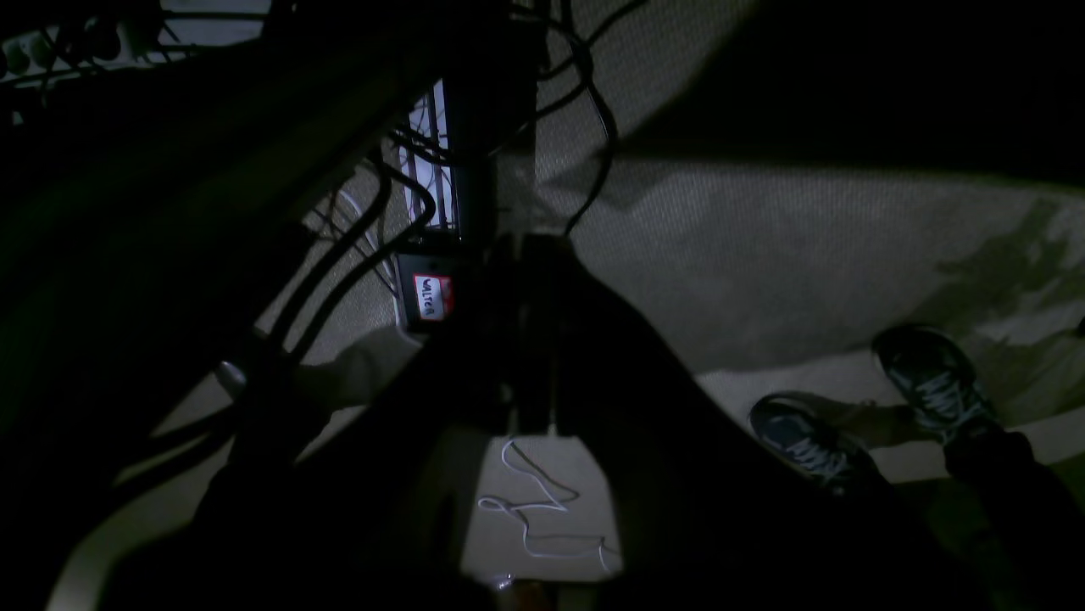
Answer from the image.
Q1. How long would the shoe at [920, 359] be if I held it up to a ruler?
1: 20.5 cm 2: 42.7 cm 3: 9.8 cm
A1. 1

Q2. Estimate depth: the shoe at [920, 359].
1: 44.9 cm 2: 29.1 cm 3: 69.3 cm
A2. 3

